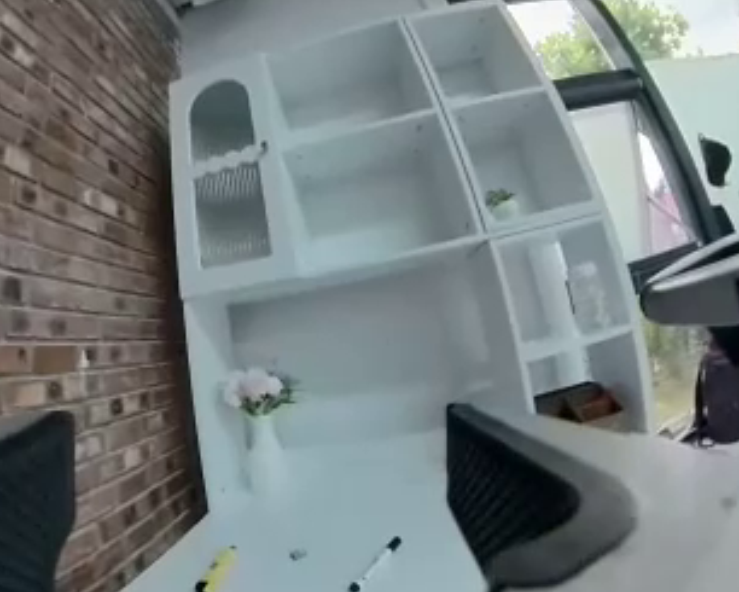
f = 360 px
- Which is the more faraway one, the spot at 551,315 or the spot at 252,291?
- the spot at 551,315
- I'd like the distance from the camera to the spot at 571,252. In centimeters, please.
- about 93.8 cm
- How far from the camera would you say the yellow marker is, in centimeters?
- about 50.7 cm
